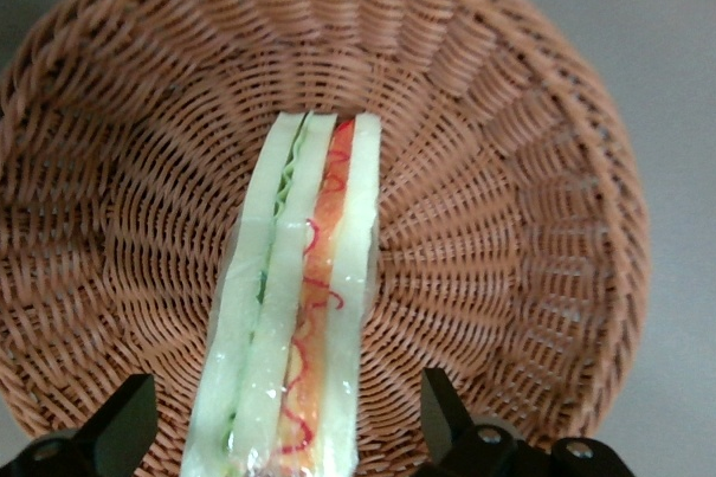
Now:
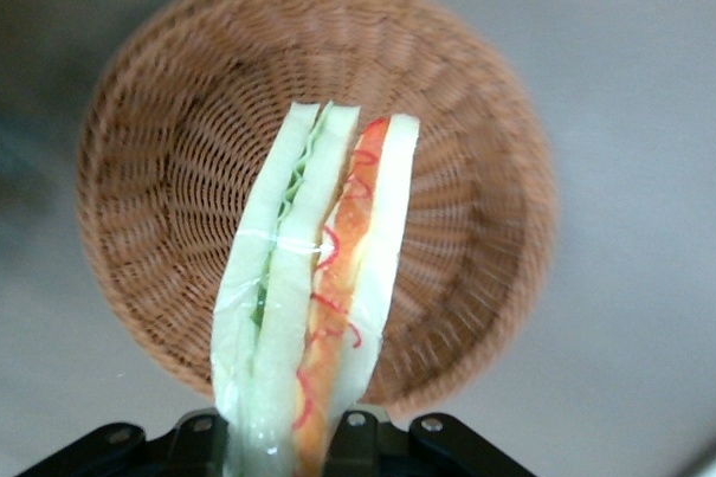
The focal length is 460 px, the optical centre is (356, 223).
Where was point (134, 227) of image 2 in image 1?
[49, 257]
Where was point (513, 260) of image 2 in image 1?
[573, 362]
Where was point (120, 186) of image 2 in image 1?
[36, 195]
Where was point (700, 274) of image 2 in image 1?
out of view
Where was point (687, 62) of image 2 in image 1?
out of view
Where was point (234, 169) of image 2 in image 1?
[207, 193]
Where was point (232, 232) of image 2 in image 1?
[190, 278]
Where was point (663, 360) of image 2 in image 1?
out of view
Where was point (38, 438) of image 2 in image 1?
out of view
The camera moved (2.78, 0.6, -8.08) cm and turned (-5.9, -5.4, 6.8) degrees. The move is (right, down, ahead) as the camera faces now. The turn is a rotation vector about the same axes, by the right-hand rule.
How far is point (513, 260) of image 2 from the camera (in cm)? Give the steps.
Match in image 1: (573, 362)
Lens distortion: small
Corrected for the turn = (573, 362) rotated by (5.9, 5.4, -6.8) degrees = (636, 288)
Disparity in x = 636 - 513 = 123 px
Pixels from centre = 636 - 356 = 280 px
Depth = (focal length * move right - pixels from centre * move ahead) / disparity = (460 * 2.78 - 280 * (-8.08)) / 123 = (1278.8 - (-2262.4)) / 123 = 3541.2 / 123 = 28.8 cm
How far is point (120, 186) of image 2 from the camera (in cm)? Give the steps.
Match in image 1: (36, 195)
Lens distortion: small
Corrected for the turn = (36, 195) rotated by (5.9, 5.4, -6.8) degrees = (91, 184)
Disparity in x = 91 - 120 = -29 px
Pixels from centre = 91 - 356 = -265 px
Depth = (focal length * move right - pixels from centre * move ahead) / disparity = (460 * 2.78 - (-265) * (-8.08)) / (-29) = (1278.8 - 2141.2) / (-29) = -862.4 / (-29) = 29.7 cm
